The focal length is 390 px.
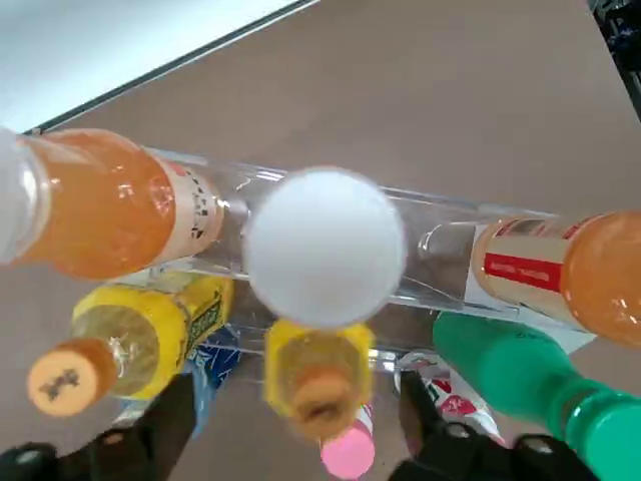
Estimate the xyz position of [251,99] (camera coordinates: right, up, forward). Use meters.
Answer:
(-0.085, 0.173, 0.469)

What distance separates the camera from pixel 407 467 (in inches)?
3.09

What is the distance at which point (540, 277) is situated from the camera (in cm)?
20.4

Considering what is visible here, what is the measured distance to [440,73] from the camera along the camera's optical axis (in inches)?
18.71

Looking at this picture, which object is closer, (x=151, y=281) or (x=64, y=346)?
(x=64, y=346)

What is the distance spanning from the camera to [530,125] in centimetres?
48.0

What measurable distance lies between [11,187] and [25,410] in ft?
1.723

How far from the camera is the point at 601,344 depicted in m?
0.491

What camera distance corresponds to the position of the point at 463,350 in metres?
0.310

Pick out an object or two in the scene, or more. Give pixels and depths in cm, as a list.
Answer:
- green bottle [521, 386]: 24.5 cm
- white-capped bottle [326, 246]: 8.8 cm
- yellow drink [318, 376]: 13.5 cm

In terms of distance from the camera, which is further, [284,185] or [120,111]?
[120,111]

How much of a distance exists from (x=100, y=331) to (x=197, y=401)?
5.55 inches

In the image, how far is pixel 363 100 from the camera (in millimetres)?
473

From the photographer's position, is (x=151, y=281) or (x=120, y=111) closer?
(x=151, y=281)

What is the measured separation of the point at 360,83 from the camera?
0.473m

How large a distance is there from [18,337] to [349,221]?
21.66 inches

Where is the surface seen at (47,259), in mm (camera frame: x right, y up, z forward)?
(-92, -6, 129)

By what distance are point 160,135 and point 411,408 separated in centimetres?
45.1
